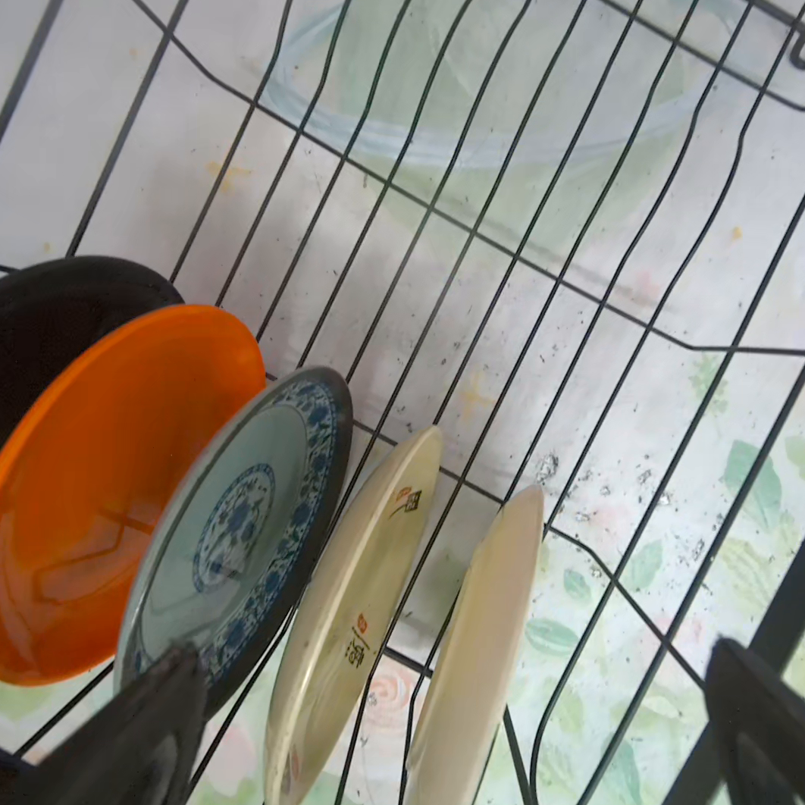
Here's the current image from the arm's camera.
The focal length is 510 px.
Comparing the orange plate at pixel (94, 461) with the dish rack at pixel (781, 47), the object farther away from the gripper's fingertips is the dish rack.
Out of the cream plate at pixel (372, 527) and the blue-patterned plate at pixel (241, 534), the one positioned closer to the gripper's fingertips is the cream plate.
